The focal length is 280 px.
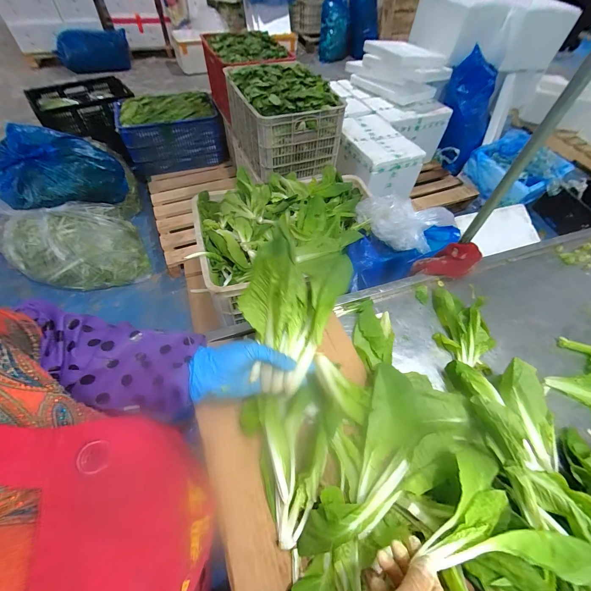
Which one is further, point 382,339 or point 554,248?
point 554,248

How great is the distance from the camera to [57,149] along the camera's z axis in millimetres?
1265

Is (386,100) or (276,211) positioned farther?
(386,100)

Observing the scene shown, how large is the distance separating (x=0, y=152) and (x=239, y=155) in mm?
1037

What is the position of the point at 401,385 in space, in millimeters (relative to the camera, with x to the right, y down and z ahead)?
(166, 142, 437)

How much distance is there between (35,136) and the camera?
48.63 inches

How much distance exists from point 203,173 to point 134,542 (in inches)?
76.95

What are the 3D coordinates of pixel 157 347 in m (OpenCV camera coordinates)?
(-0.163, 0.062, 0.329)

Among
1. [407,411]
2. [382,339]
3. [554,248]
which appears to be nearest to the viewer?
[407,411]

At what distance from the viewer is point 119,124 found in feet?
4.824

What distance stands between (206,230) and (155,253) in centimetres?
93.8

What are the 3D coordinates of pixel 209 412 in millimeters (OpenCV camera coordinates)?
(-127, 173, 411)

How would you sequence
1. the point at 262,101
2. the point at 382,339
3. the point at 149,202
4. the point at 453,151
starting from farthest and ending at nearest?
the point at 453,151
the point at 149,202
the point at 262,101
the point at 382,339

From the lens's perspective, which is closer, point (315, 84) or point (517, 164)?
point (517, 164)

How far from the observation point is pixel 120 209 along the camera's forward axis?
152.0 centimetres

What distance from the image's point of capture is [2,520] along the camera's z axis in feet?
0.474

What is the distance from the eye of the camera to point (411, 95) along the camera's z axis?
5.806 ft

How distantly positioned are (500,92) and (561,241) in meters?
1.760

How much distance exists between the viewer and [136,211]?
1.666 metres

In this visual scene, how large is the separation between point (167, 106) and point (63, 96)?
63.0 cm

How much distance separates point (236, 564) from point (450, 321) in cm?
48.8

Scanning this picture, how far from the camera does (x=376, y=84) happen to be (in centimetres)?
179.1

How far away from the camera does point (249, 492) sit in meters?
0.365
